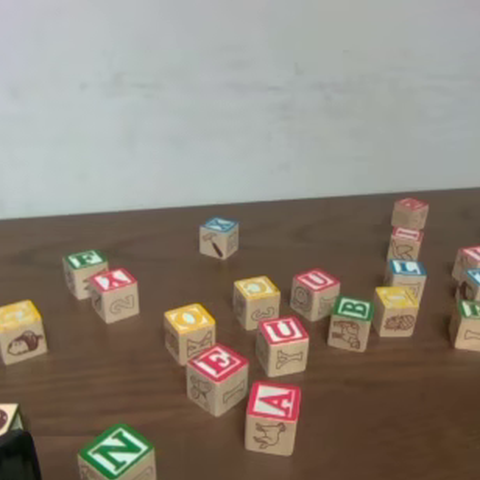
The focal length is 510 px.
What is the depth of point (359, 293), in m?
0.477
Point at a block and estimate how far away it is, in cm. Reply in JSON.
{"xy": [117, 460], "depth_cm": 26.0}
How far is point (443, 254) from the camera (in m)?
0.558
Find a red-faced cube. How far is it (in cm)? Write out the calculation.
Pixel: (284, 337)
Edges: (282, 318), (282, 374)
Size in the image = 374 − 318 = 56 px
Real size ≈ 4.1 cm
Depth = focal length × real size / size in the image = 510 × 4.1 / 56 = 37.3 cm
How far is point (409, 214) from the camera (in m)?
0.594
